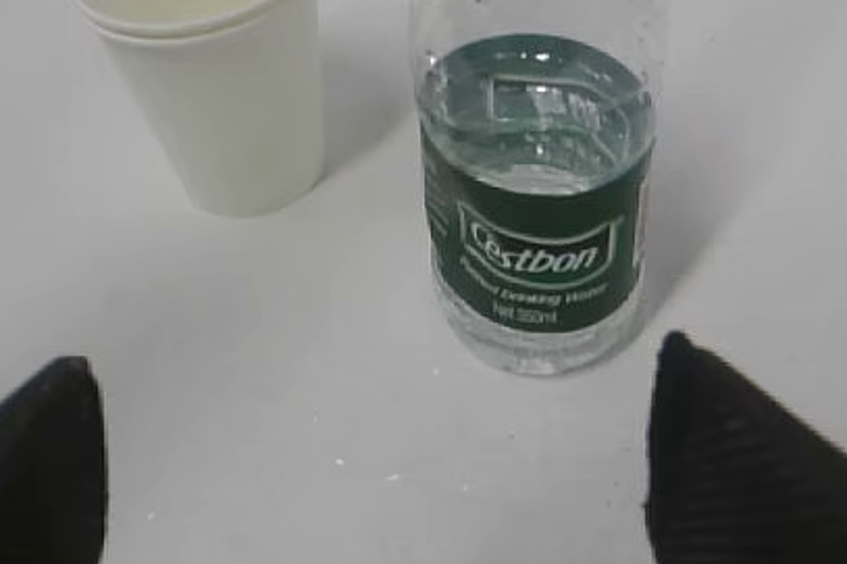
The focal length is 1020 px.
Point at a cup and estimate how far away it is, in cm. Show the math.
Location: (217, 55)
Edges: (137, 104), (317, 0)
Apparent span = √((317 - 137)² + (104 - 0)²) = 208 px
Physical span ≈ 6.5 cm
Depth = focal length · physical span / apparent span = 1020 · 6.5 / 208 = 31.9 cm
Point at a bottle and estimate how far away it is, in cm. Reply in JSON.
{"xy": [537, 125], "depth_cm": 22.9}
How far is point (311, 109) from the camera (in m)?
0.336
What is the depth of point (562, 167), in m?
0.232
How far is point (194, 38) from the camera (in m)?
0.285
